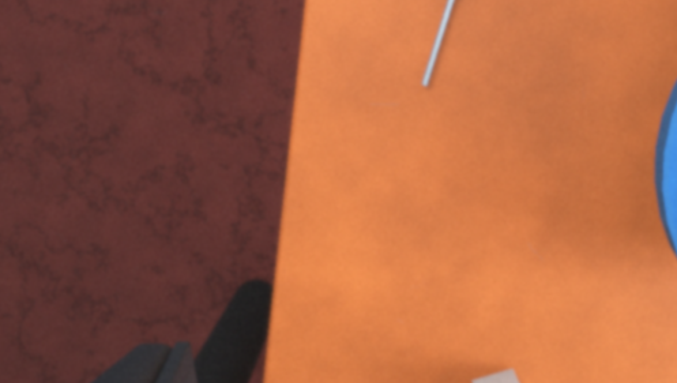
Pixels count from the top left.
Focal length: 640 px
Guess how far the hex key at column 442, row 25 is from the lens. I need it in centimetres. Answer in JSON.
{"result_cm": 34.4}
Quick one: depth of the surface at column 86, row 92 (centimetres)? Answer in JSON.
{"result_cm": 121.0}
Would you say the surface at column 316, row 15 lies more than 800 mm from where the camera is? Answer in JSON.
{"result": false}
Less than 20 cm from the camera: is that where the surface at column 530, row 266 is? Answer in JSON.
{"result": false}
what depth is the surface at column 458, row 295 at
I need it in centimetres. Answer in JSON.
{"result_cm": 37.7}
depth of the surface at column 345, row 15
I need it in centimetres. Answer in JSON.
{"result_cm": 34.9}
